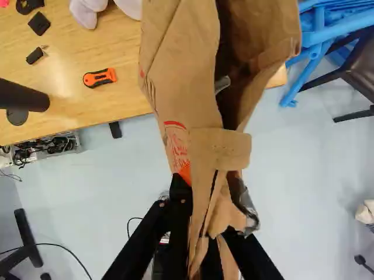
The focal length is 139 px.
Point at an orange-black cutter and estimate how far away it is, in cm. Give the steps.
Position in the image: (99, 77)
Opposite edges: (83, 82), (115, 74)
Size in pixels = √((115 − 83)² + (82 − 74)²) = 33 px
Actual size ≈ 10.8 cm
Depth = focal length × actual size / size in pixels = 139 × 10.8 / 33 = 45.5 cm
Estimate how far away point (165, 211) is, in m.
0.121
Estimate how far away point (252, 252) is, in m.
0.087
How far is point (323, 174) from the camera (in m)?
1.206
